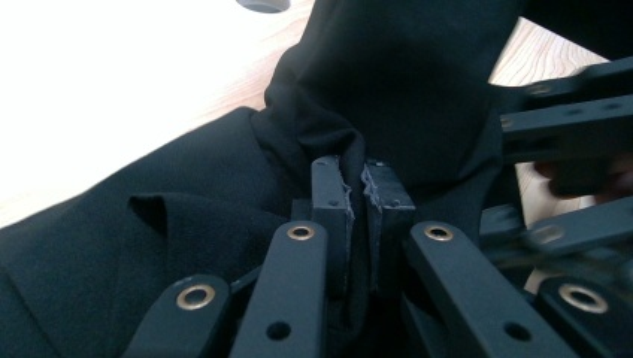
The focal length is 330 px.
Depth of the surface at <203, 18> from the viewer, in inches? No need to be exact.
10 in

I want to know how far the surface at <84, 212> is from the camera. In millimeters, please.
111 mm

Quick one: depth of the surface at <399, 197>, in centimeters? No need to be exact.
9 cm

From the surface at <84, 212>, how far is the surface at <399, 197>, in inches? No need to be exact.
4 in

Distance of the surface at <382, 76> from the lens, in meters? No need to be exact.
0.11 m

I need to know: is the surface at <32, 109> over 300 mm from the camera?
No

